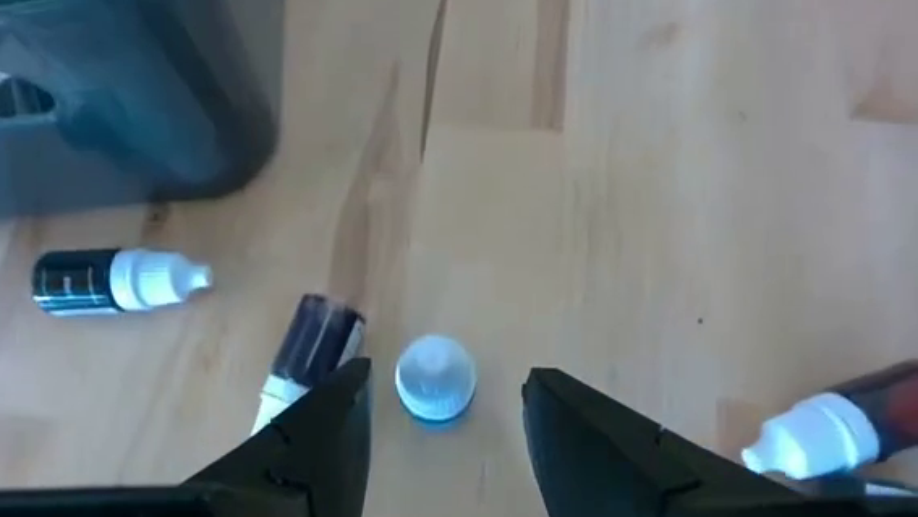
> Looking at this frame, should the TCP go left to align with the white cap seen at (818,440)?
[A] Yes [B] No
B
> Looking at this frame, should the TCP go left to align with the bottle seen at (102,281)?
[A] Yes [B] No
A
> Vertical misalignment, gripper frame, to the bottle seen at (102,281): how much and which way, in cm? Roughly is fine.
up by 1 cm
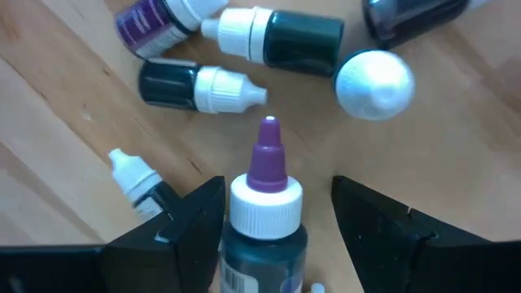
> Looking at this frame, should the TCP go left to align with the white cap seen at (226,93)?
[A] Yes [B] No
A
> Looking at this frame, should the TCP go left to align with the white label seen at (172,36)?
[A] Yes [B] No
A
> Vertical misalignment, gripper frame, to the white label seen at (172,36): how much and which way?
[A] up by 6 cm [B] down by 6 cm
A
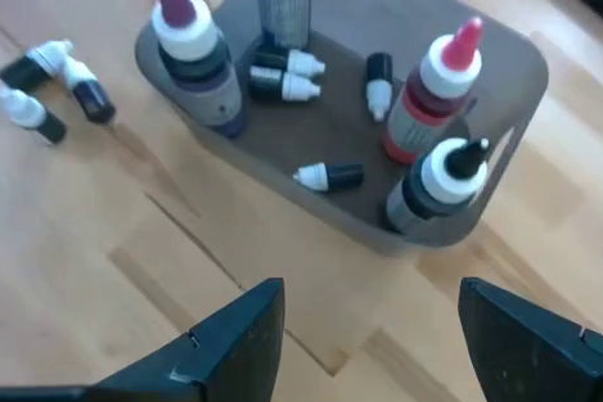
> Looking at this frame, should the TCP go left to align with the bottle seen at (431,98)?
[A] No [B] Yes
A
> Vertical misalignment, gripper frame, to the bottle seen at (431,98): how much and which way?
[A] down by 4 cm [B] up by 4 cm
B
